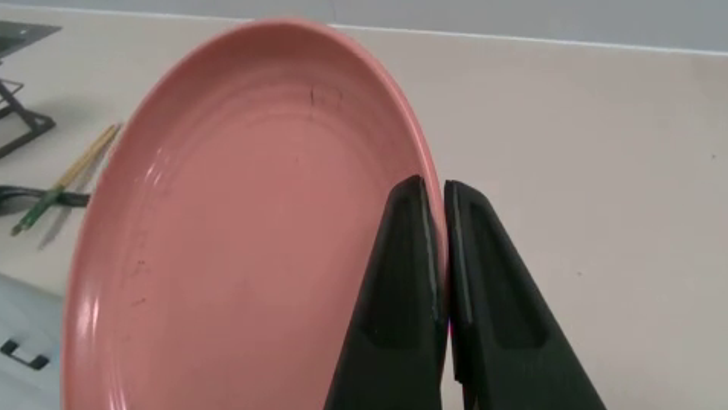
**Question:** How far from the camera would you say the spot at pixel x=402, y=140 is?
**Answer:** 4.9 inches.

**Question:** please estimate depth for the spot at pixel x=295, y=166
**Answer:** 6.3 inches.

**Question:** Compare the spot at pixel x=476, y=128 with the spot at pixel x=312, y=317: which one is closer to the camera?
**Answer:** The spot at pixel x=312, y=317.

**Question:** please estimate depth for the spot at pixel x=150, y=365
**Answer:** 7.2 inches.

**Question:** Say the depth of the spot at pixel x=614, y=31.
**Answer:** 25.8 inches.

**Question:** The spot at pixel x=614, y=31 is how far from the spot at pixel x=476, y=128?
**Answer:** 10.2 inches.

